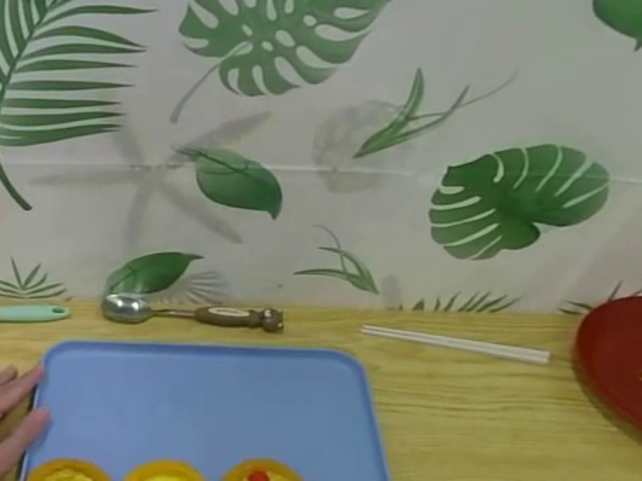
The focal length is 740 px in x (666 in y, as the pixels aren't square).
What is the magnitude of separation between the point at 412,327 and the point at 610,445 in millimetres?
195

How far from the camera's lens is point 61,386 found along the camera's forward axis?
64.6 cm

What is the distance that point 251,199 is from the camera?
66.6cm

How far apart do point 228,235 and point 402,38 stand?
24.3 cm

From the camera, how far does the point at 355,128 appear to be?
0.625 meters

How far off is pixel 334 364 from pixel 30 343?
0.294 meters

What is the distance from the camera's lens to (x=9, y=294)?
71.4cm

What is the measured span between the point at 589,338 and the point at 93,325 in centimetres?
47.2

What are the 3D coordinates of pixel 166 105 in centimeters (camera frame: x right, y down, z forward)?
(-11.9, -11.8, 57.5)

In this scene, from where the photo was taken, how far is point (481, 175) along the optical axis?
2.256ft

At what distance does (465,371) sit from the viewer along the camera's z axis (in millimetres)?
756

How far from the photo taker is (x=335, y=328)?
0.778 metres

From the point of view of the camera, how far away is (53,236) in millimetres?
672

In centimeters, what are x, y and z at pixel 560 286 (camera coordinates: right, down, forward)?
(22.3, 5.2, 81.8)

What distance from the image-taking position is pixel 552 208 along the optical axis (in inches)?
28.66

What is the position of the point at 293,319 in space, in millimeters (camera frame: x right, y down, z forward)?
(-28, 89, 766)
